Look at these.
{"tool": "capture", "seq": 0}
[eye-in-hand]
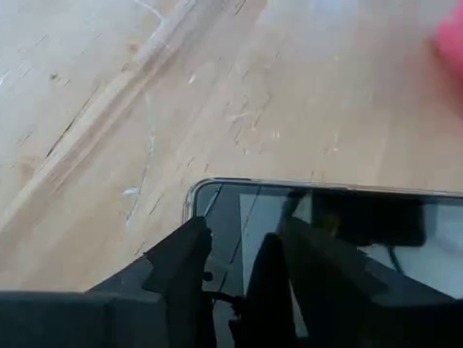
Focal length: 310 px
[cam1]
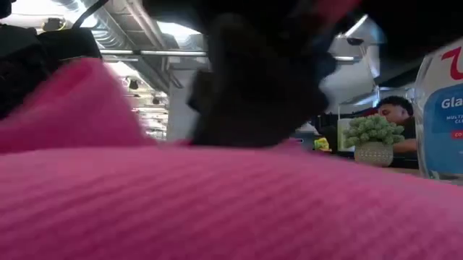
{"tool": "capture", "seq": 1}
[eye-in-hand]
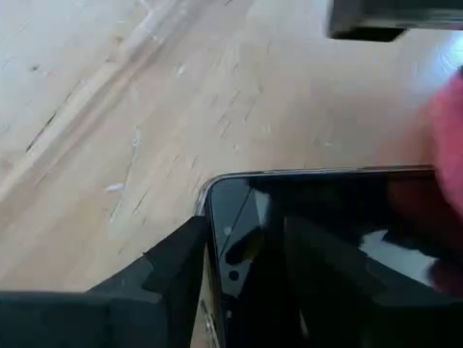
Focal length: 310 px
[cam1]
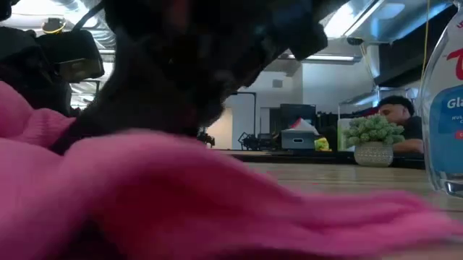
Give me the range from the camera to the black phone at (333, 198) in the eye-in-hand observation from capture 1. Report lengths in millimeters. 122mm
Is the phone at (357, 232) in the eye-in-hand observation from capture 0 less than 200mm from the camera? Yes
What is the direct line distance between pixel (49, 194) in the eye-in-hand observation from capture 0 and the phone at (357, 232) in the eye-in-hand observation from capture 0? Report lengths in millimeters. 121mm
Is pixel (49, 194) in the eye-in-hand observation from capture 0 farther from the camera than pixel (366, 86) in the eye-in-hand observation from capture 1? No
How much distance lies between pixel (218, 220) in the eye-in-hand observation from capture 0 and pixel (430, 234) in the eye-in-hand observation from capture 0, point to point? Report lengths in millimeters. 84mm
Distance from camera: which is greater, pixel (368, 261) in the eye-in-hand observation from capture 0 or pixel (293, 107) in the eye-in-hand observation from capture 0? Pixel (293, 107) in the eye-in-hand observation from capture 0
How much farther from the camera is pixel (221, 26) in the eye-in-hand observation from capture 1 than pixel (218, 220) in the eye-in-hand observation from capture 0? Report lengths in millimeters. 36mm
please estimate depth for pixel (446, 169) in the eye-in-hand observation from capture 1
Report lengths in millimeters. 117mm
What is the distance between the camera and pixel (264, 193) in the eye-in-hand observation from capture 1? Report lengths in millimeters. 119mm
